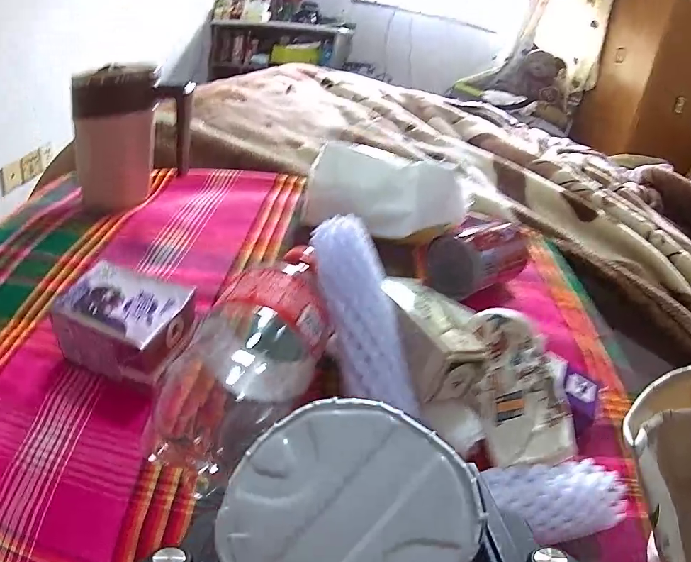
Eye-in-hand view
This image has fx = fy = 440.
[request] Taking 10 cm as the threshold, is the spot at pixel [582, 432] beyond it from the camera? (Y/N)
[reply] Y
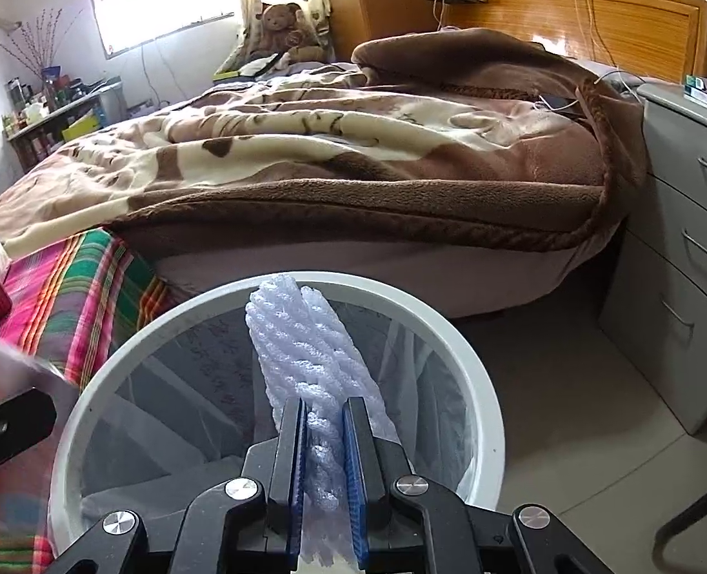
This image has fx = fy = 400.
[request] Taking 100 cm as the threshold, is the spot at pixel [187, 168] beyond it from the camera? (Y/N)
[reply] N
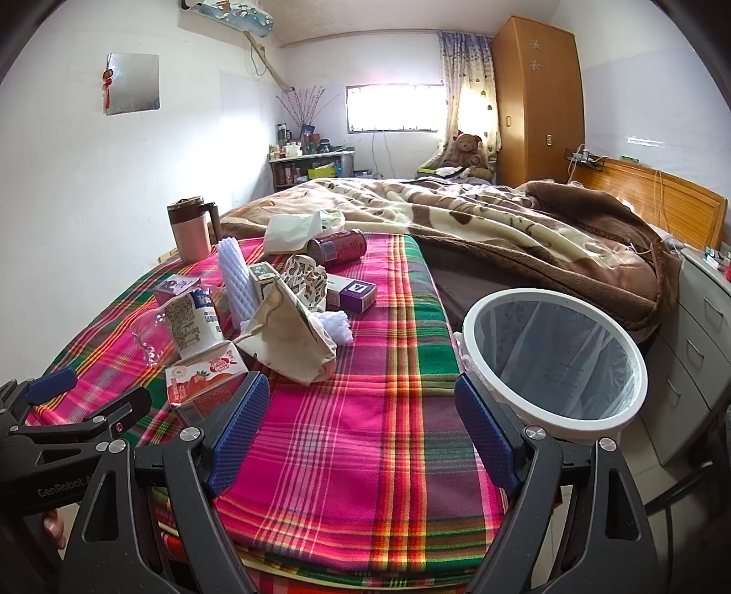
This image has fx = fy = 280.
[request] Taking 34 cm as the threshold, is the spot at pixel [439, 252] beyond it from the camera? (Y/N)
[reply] Y
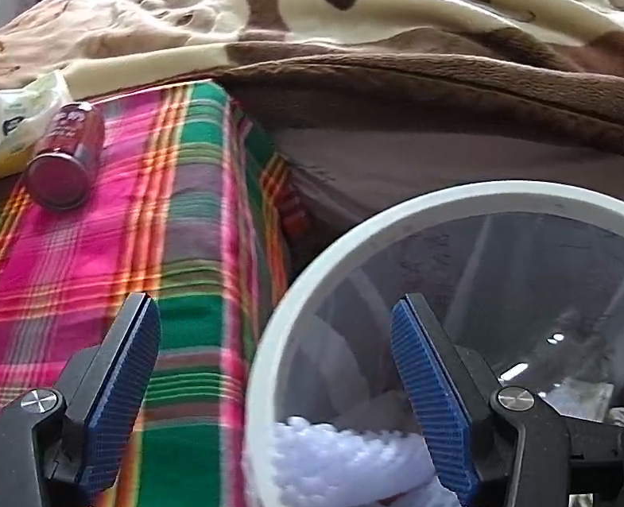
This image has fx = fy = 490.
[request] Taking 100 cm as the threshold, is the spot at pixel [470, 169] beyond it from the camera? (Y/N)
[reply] N
